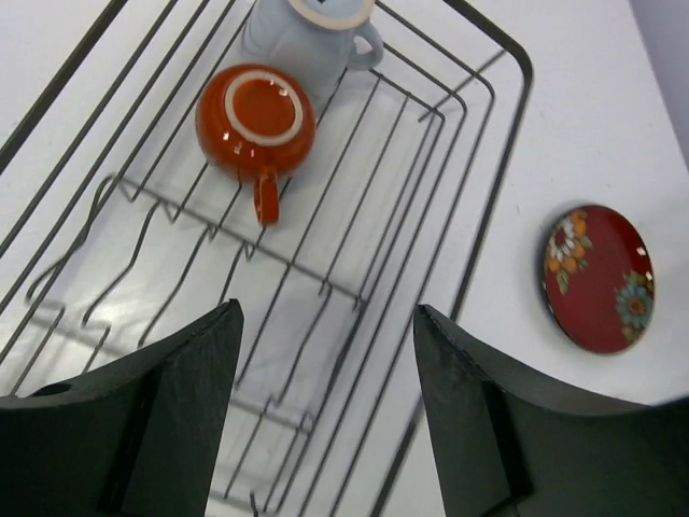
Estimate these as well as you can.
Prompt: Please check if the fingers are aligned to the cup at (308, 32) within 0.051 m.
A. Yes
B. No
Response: A.

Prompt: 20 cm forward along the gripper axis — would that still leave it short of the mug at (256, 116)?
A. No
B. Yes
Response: A.

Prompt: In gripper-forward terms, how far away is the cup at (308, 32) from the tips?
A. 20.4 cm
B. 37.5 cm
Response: A.

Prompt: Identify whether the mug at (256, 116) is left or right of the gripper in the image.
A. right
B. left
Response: B.

